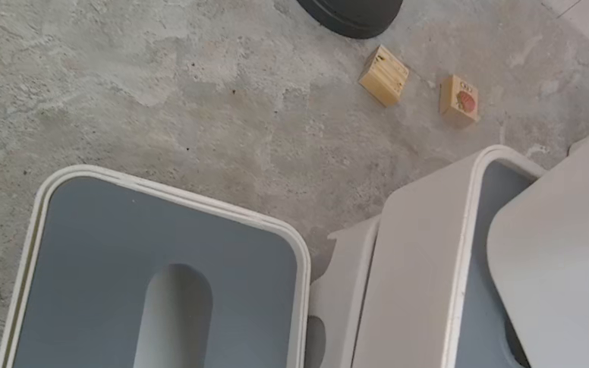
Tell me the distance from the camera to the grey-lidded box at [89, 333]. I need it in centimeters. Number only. 19.9
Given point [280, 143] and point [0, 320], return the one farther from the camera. point [280, 143]
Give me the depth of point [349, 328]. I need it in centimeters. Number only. 21.6
